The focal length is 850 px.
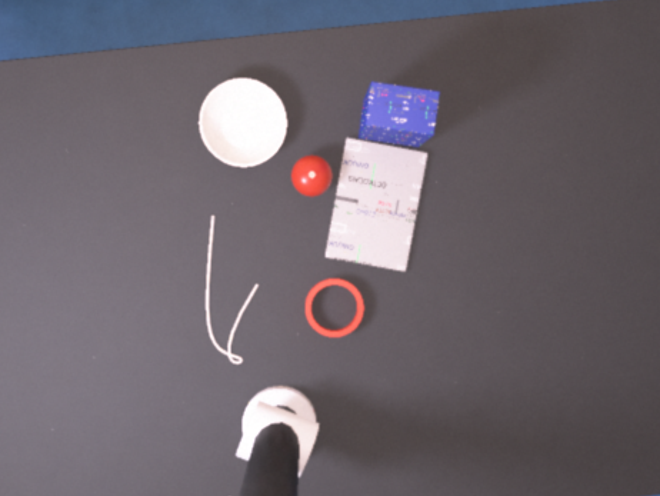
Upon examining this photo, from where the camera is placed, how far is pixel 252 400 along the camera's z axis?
1.341m

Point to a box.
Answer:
(399, 115)

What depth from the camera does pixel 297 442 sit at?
1.181 metres

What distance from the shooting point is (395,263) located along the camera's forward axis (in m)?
1.363

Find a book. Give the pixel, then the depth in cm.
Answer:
(376,205), 136.1 cm

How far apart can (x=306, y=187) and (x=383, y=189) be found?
0.130 metres

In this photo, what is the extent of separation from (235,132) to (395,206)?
280mm

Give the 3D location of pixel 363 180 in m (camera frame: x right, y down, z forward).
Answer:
(0.054, -0.107, 1.360)

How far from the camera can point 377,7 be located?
6.781 feet

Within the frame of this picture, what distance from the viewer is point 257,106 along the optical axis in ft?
4.458

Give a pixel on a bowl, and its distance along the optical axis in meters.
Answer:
(243, 122), 1.359 meters

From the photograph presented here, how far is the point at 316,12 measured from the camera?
6.767ft

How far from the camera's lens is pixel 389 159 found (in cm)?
136.0

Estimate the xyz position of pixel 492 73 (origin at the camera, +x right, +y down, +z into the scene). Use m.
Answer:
(0.260, -0.278, 1.373)

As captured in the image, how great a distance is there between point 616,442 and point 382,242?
0.517 metres

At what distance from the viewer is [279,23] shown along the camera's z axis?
2061 millimetres
